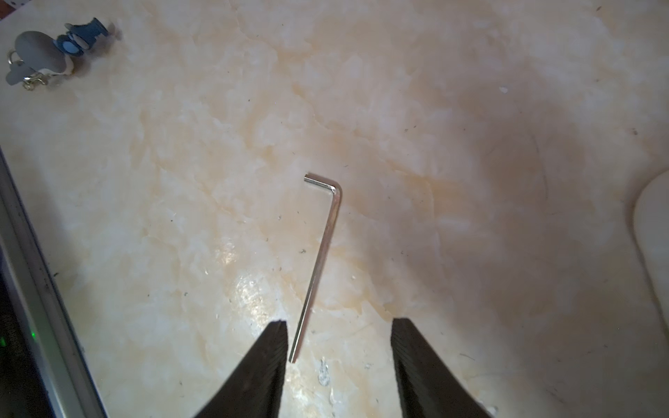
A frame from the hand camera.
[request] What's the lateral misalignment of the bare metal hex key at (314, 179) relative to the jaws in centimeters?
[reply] 2 centimetres to the left
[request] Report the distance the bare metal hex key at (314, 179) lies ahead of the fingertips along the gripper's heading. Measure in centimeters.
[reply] 12 centimetres
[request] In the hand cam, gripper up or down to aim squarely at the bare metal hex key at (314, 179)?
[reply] up
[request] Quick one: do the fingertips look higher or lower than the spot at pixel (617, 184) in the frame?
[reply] lower
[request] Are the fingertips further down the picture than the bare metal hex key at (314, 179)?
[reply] yes
